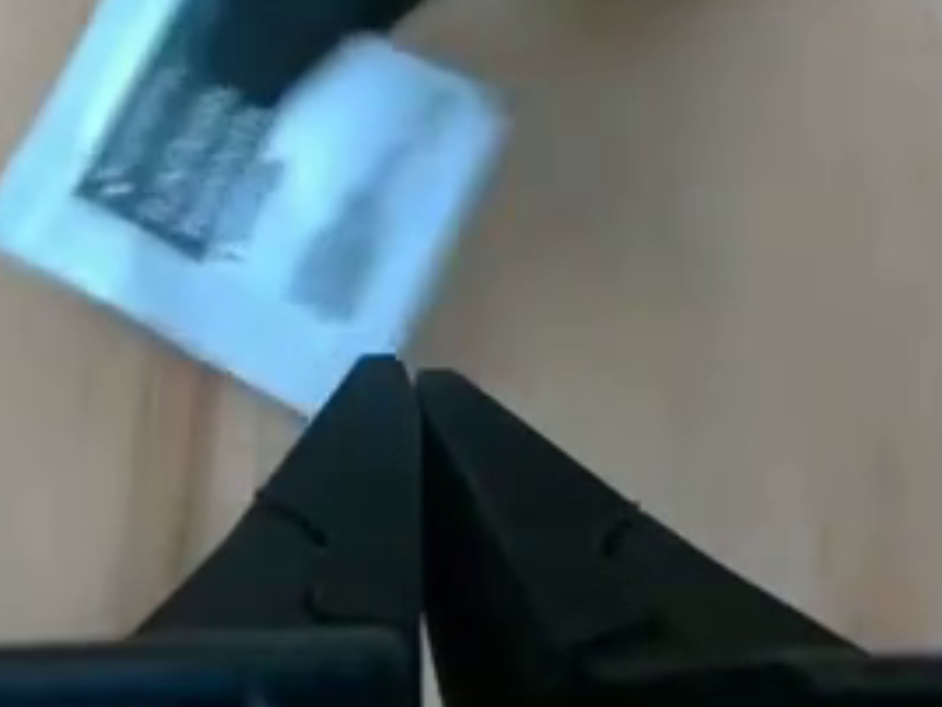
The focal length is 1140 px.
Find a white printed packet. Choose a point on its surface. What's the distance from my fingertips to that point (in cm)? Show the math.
Where the fingertips would meet: pixel (427, 415), depth ~ 11.0 cm
White printed packet: pixel (246, 222), depth ~ 14.6 cm
Ahead = object depth - fingertip depth = 14.6 - 11.0 = 3.6 cm
Right of the fingertips ~ -2.0 cm
Down from the fingertips ~ -1.8 cm
Distance = sqrt(ahead**2 + right**2 + down**2) = sqrt(3.6**2 + (-2.0)**2 + (-1.8)**2) = 4.5 cm
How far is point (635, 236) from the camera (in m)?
0.18
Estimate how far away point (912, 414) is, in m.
0.18
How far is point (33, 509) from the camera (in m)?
0.14
